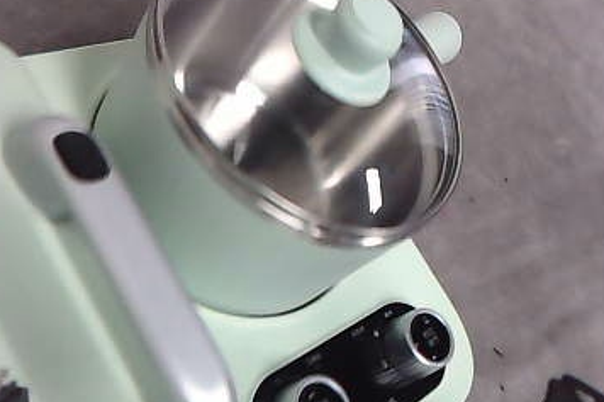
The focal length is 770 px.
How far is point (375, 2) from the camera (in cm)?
31.1
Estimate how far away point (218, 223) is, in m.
0.311
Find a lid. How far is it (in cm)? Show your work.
Pixel: (313, 99)
Endpoints: (218, 174), (391, 1)
Apparent size = √((391 - 218)² + (174 - 1)²) = 245 px
Physical size ≈ 10.2 cm
Depth = focal length · physical size / apparent size = 770 · 10.2 / 245 = 32.1 cm
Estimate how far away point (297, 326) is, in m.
0.384
